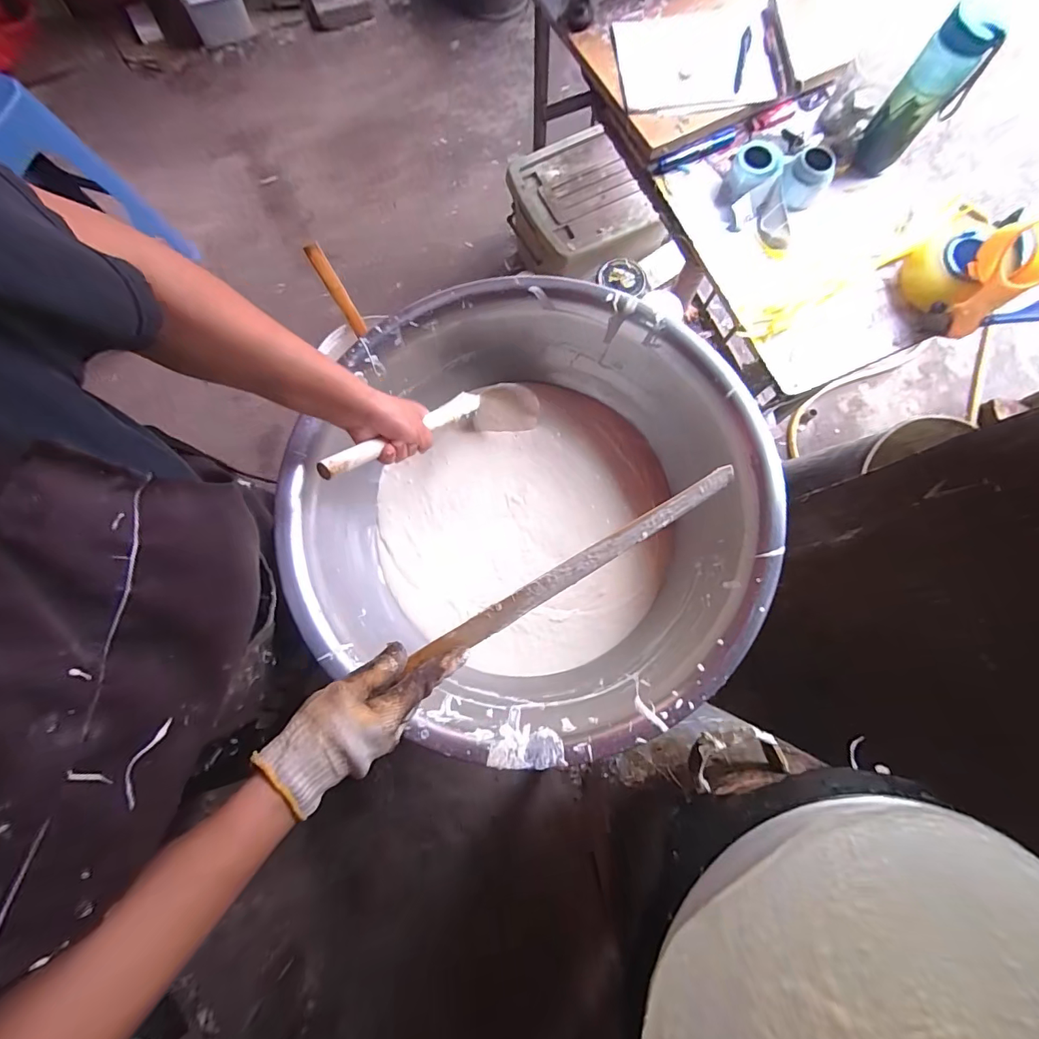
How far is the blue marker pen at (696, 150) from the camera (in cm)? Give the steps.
Edges: (656, 170), (737, 133)
Actual size across the line of sight ≈ 14.6 cm
Apparent size = √((737 − 656)² + (170 − 133)²) = 89 px
Focal length ≈ 460 px
Distance from the camera = focal length × actual size / apparent size = 460 × 14.6 / 89 = 75.5 cm
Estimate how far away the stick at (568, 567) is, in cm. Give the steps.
Edges: (407, 673), (733, 472)
Actual size across the line of sight ≈ 35.7 cm
Apparent size = √((733 − 407)² + (673 − 472)²) = 383 px
Distance from the camera = focal length × actual size / apparent size = 460 × 35.7 / 383 = 42.9 cm
